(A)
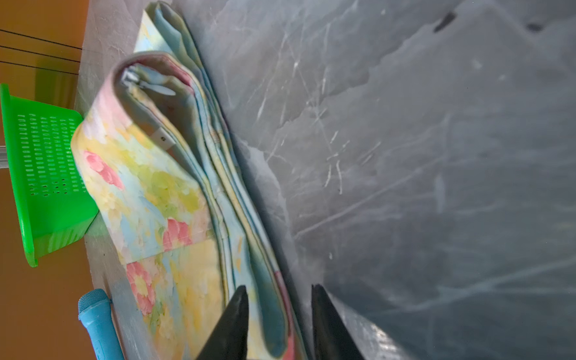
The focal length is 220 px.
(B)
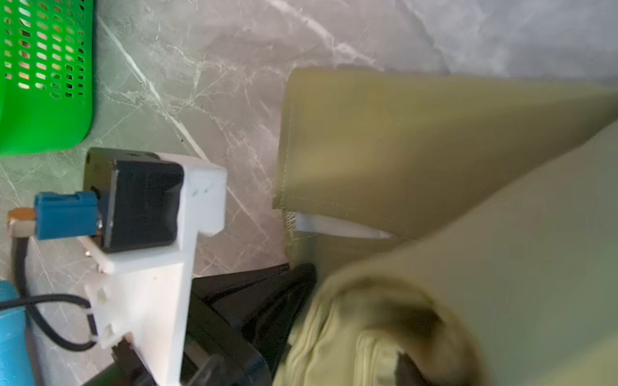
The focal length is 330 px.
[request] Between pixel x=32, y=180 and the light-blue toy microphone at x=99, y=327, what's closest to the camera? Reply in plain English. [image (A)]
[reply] Should be pixel x=32, y=180.
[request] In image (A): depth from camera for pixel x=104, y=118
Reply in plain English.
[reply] About 0.127 metres from the camera.
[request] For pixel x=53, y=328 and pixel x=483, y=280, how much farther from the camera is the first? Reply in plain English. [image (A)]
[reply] Something like 0.456 metres.
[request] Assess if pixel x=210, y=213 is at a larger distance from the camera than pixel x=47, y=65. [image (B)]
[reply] no
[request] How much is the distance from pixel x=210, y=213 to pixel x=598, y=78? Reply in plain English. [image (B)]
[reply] The distance is about 0.211 metres.
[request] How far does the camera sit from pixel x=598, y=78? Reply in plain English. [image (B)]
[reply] Pixel x=598, y=78 sits about 0.172 metres away.
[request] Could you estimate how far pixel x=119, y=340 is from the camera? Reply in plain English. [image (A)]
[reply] About 0.428 metres.
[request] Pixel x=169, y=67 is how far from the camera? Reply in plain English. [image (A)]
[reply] About 0.124 metres.
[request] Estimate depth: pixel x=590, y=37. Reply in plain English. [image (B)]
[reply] Its depth is about 0.174 metres.
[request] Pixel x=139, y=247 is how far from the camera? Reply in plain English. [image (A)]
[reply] The camera is 0.189 metres from pixel x=139, y=247.
